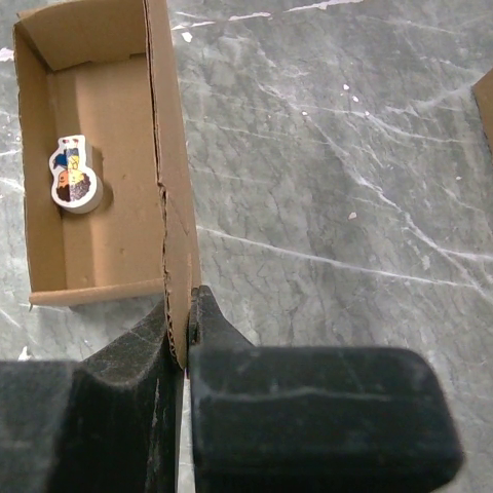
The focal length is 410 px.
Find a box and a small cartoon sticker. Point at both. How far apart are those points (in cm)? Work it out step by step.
Box: at (95, 64), depth ≈ 29.4 cm
Small cartoon sticker: at (77, 190), depth ≈ 26.3 cm
Offset in the image plane ≈ 9.7 cm
Depth offset = 29.4 − 26.3 = 3.1 cm
Distance = √(offset in the image plane² + depth offset²) = √(9.7² + 3.1²) = 10.2 cm
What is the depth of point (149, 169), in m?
0.280
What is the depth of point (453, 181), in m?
0.266
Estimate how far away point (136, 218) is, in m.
0.274
